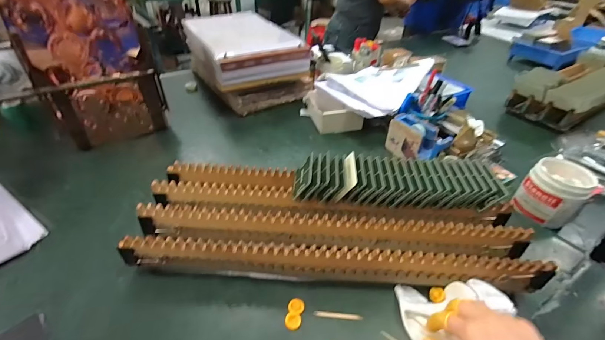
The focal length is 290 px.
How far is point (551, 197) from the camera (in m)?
0.513
